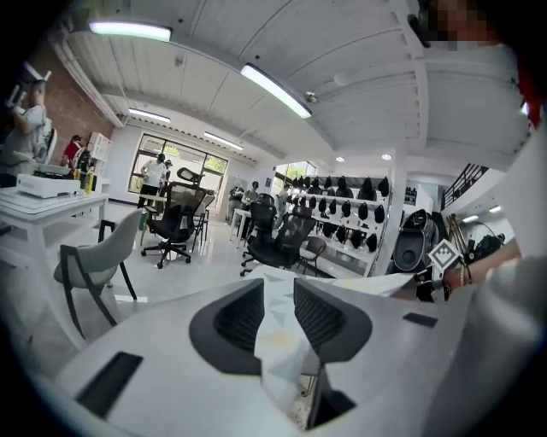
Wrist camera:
> In this picture, how far from the camera is pixel x=227, y=271 in feet?
It's about 5.2 feet away.
> For this image, determine the depth of pixel x=336, y=274. Measure in feet.
It's about 6.3 feet away.
> what is distance of pixel x=395, y=203 to the camera
Measure in feet.
Depth: 5.7 feet.
> Measure how much further back pixel x=299, y=122 is relative to pixel x=346, y=231. Measure in feet.
My estimate is 1.3 feet.
> how much further is pixel x=329, y=153 than pixel x=233, y=265 from the cam
Measure in feet.
3.7 feet, approximately.
